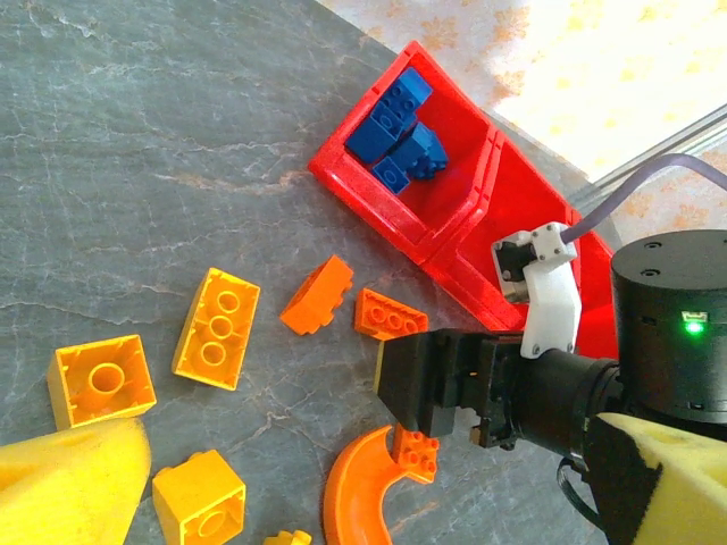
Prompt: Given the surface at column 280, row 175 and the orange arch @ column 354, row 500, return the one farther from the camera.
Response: surface at column 280, row 175

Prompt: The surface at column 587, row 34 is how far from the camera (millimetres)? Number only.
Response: 599

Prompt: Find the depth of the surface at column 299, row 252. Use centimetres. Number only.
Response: 32.7

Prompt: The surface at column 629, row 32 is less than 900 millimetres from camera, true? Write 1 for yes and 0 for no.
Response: 1

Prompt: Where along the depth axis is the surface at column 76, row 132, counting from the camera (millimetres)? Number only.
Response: 264

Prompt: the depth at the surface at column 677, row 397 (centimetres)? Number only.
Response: 17.1

